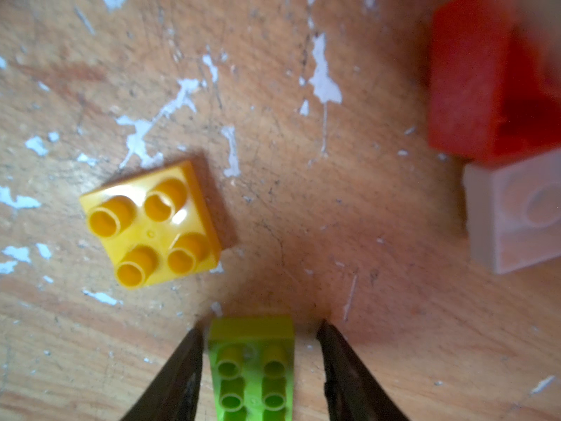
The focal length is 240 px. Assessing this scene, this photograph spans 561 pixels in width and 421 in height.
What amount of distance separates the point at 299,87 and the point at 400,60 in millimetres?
28

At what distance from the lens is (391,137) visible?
0.243 ft

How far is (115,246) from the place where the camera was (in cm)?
6.8

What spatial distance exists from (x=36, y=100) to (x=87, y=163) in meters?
0.02

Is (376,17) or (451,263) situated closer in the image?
(376,17)

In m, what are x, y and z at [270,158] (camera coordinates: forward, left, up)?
(0.073, 0.004, 0.015)

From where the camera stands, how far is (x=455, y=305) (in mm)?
99

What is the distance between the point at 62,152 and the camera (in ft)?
0.22

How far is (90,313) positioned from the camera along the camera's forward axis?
0.09 meters

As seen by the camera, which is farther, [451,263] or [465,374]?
[465,374]

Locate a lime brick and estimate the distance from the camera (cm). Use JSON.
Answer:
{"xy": [252, 363], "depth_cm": 8.9}

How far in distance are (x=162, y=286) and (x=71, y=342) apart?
0.05 m

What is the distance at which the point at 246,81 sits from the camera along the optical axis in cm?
6.5

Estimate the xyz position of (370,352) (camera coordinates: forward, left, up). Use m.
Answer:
(0.105, -0.038, -0.056)

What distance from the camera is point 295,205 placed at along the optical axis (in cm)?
7.9

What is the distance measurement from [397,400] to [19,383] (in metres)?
0.17

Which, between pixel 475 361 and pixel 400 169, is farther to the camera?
pixel 475 361

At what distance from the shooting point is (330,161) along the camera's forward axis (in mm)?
75
